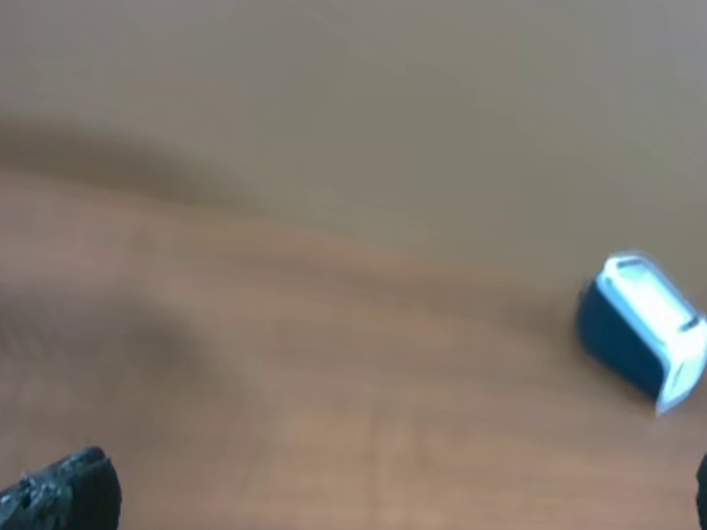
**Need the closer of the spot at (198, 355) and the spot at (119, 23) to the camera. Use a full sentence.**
Of the spot at (119, 23) and the spot at (198, 355), the one nearer the lens is the spot at (198, 355).

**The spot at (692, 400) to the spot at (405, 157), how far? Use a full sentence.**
Taking depth into account, the spot at (692, 400) and the spot at (405, 157) are 15 inches apart.

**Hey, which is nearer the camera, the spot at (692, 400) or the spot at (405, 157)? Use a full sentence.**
Measured from the camera, the closer of the spot at (692, 400) and the spot at (405, 157) is the spot at (692, 400).

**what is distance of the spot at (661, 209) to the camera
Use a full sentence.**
The distance from the camera to the spot at (661, 209) is 25 inches.

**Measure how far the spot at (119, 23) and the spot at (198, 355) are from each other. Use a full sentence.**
The straight-line distance between the spot at (119, 23) and the spot at (198, 355) is 13 inches.

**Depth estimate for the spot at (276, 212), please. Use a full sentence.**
From the viewpoint of this photo, the spot at (276, 212) is 25 inches away.

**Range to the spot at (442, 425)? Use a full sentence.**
From the look of it, the spot at (442, 425) is 15 inches from the camera.

